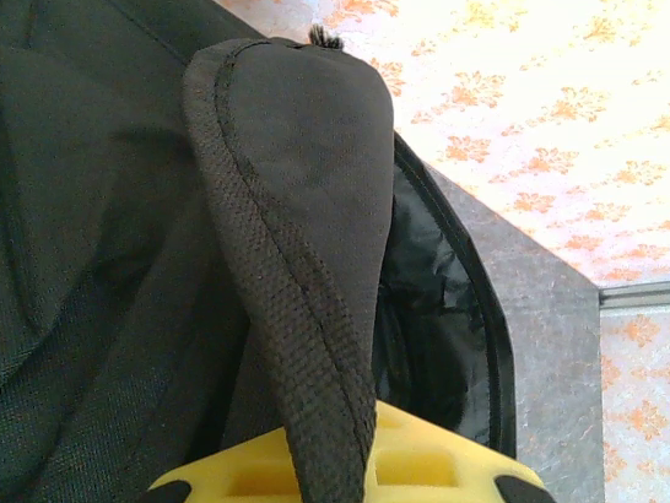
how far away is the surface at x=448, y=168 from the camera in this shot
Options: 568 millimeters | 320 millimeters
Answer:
568 millimeters
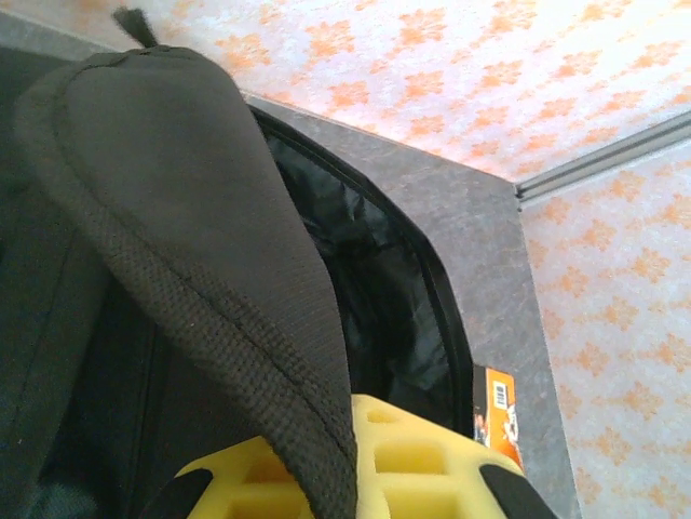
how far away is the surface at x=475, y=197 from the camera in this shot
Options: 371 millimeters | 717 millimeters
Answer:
717 millimeters
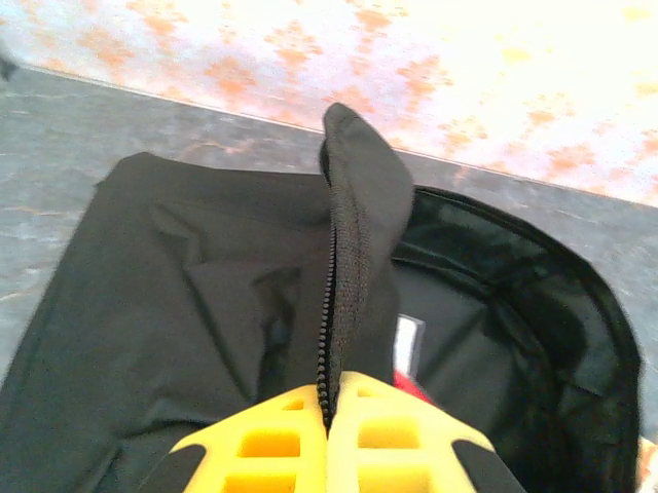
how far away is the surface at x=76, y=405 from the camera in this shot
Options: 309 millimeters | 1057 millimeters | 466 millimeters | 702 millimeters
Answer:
309 millimeters
